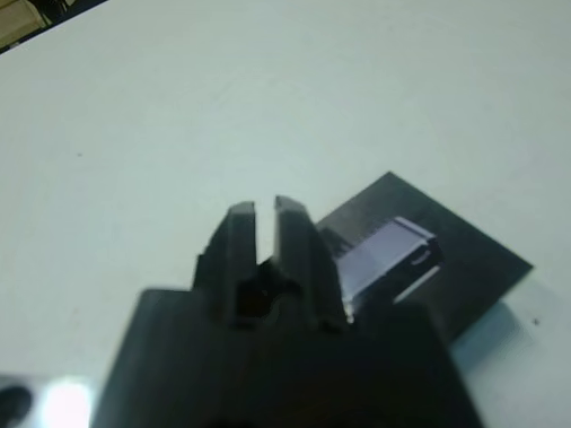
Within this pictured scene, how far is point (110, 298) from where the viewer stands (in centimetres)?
13.2

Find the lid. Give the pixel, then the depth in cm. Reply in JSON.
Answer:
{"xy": [418, 267], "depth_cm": 9.7}

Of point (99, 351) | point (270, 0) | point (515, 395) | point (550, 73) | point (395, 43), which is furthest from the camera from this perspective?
point (270, 0)

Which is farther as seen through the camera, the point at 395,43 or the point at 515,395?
the point at 395,43

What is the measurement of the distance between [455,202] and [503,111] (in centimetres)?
5.7

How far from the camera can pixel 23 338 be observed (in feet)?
0.416

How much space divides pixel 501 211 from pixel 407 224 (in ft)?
0.145

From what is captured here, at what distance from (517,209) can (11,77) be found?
39.1 cm

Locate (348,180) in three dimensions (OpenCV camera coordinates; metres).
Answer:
(0.027, -0.015, 0.147)

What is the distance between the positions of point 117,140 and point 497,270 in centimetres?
20.0

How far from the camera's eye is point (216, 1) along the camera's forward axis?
29.2 cm

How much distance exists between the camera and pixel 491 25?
0.642ft

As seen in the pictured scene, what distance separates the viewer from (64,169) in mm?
192

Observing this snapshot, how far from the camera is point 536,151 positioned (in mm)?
138

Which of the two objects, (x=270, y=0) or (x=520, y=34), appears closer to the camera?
(x=520, y=34)

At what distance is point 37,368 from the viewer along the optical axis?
4.63 inches

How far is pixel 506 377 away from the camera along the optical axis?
0.092m

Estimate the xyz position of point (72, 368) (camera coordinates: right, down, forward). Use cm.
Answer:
(-7.9, 5.7, 11.6)
